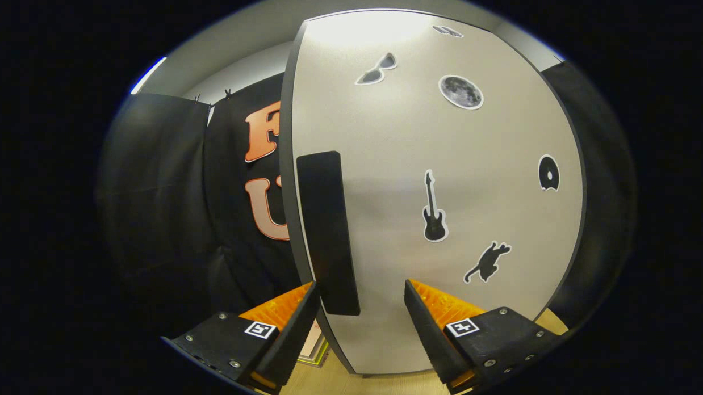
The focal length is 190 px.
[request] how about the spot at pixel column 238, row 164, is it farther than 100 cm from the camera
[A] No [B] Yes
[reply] A
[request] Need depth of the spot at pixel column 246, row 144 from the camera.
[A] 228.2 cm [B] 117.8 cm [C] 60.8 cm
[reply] C
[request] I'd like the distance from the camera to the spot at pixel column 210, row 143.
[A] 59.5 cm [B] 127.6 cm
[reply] A
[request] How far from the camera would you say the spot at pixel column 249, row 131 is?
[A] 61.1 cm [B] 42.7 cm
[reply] A
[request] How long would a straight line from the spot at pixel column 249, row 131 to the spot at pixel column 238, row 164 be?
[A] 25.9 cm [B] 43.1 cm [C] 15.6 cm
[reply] C
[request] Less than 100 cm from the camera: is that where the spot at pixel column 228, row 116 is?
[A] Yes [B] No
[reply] A
